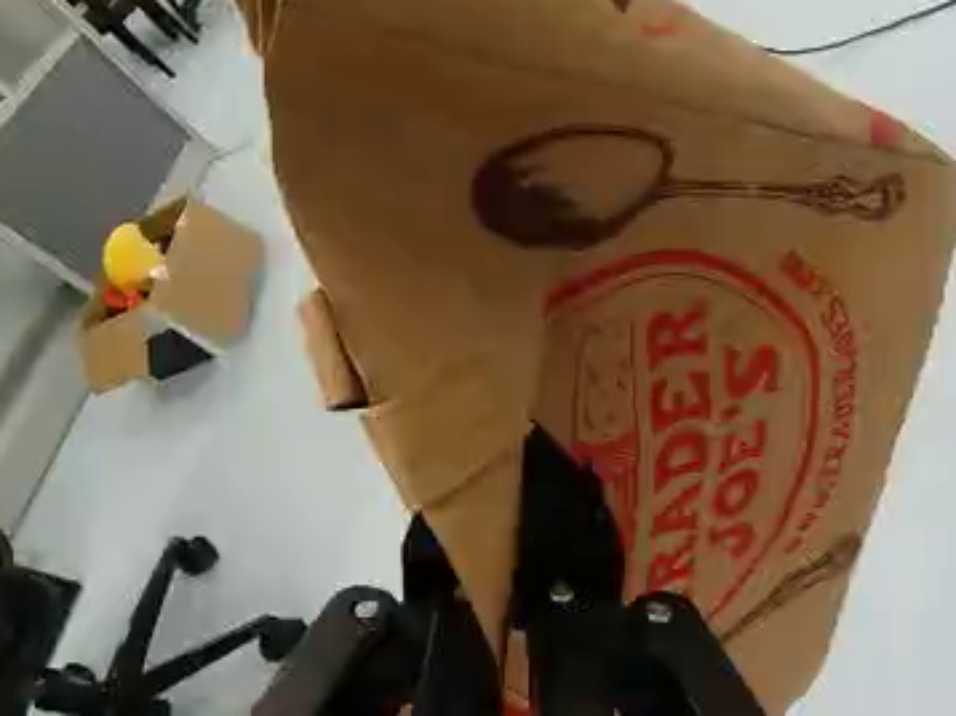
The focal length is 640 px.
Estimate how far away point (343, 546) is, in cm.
129.3
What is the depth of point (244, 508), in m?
1.480
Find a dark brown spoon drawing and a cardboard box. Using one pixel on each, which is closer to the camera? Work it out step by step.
Dark brown spoon drawing: at (567, 207), depth ≈ 14.7 cm
Cardboard box: at (198, 305), depth ≈ 175.9 cm
Compare the depths: 14.7 < 175.9
Closer to the camera: dark brown spoon drawing
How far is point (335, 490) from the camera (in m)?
1.386
